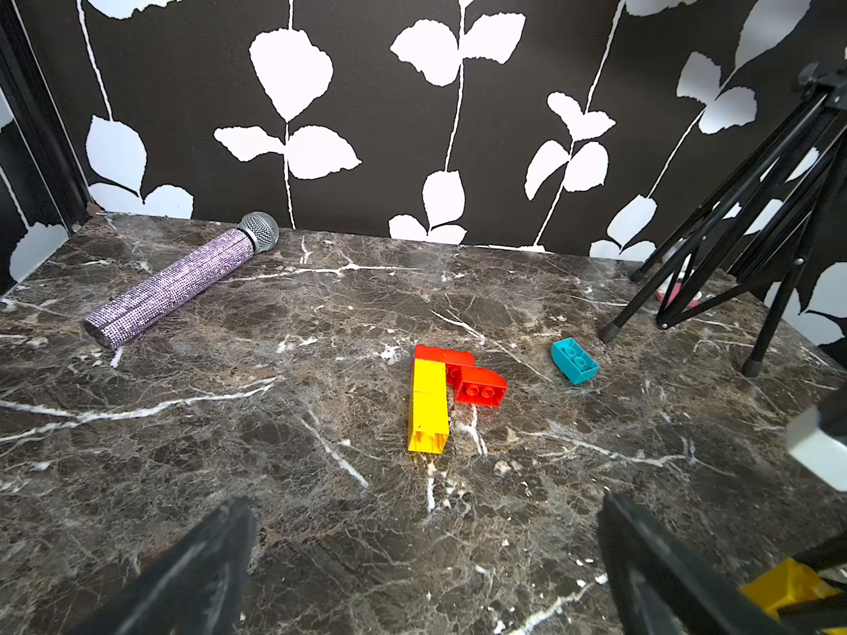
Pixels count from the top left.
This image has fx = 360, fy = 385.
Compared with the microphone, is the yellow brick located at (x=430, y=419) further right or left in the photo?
Right
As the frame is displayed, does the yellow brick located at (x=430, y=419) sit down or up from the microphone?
Down
